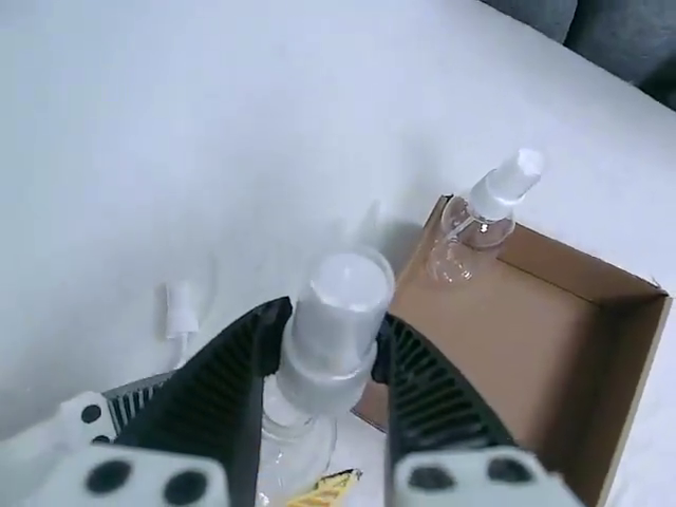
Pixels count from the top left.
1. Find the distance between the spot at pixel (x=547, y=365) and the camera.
12.9in.
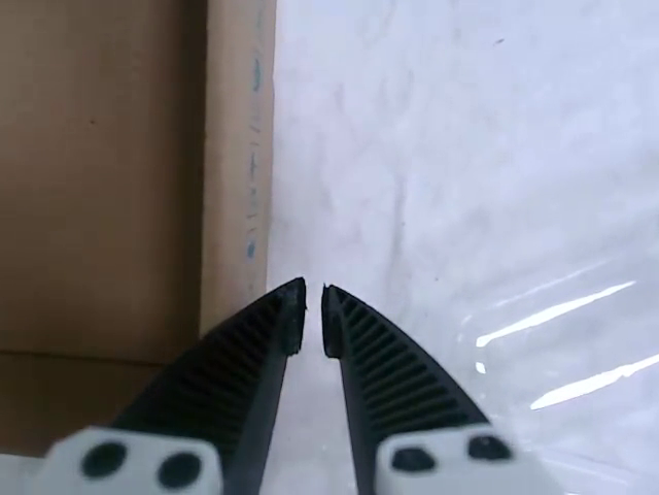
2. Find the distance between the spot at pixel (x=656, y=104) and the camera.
5.6in.
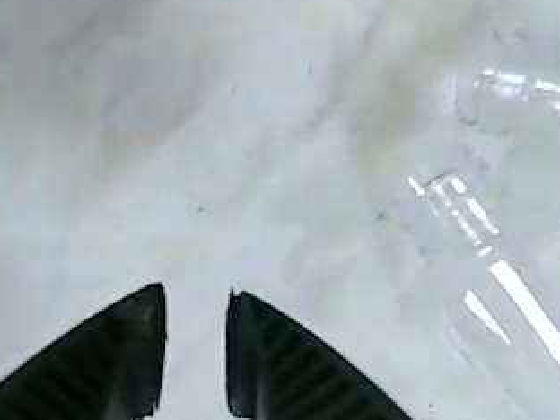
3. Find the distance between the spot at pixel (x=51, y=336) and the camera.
6.7in.
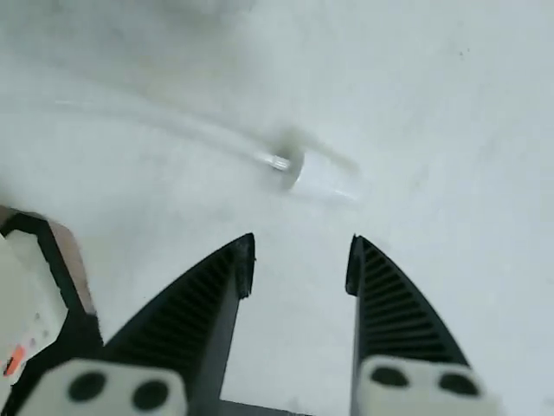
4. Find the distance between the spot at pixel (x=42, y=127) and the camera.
6.8in.
